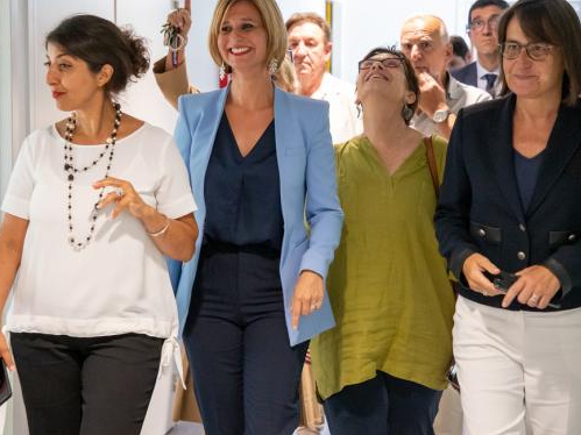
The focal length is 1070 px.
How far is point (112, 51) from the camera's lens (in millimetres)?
2720

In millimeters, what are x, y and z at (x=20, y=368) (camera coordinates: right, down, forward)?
(-671, 374, 2676)

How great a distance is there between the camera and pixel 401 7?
37.5 feet

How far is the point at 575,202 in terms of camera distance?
2.69 meters

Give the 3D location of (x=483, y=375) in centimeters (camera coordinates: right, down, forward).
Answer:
(50, 41, 278)

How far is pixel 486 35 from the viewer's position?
209 inches

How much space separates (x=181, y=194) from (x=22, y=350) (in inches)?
21.7

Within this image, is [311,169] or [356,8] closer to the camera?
[311,169]

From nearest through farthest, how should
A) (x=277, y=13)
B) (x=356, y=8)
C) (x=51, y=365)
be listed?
(x=51, y=365), (x=277, y=13), (x=356, y=8)

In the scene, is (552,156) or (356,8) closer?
(552,156)

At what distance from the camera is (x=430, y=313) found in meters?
3.18

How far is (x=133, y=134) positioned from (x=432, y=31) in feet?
6.16

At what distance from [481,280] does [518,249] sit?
0.44ft

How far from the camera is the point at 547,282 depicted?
2.60 m

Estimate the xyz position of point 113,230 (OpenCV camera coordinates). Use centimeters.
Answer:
(-44, 3, 267)

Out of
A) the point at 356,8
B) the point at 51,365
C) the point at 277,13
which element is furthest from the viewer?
the point at 356,8

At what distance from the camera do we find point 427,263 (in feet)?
10.5

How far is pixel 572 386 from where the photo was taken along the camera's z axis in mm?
2738

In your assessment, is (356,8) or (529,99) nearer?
(529,99)

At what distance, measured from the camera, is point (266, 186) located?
2.99m

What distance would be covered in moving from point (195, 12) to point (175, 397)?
1.89m

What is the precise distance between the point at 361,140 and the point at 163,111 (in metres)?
1.77

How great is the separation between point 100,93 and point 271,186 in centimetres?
55
